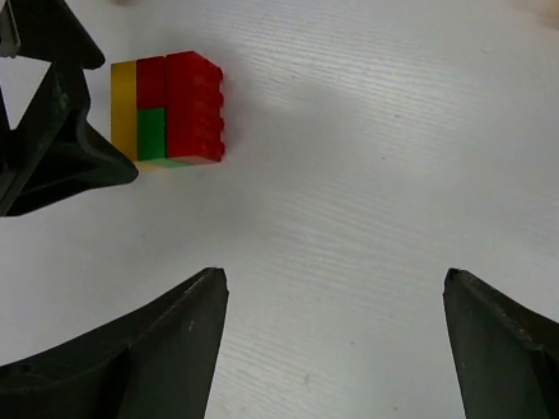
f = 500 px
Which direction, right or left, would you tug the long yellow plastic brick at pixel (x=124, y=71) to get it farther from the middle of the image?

left

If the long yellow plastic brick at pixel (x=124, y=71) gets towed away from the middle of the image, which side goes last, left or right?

right

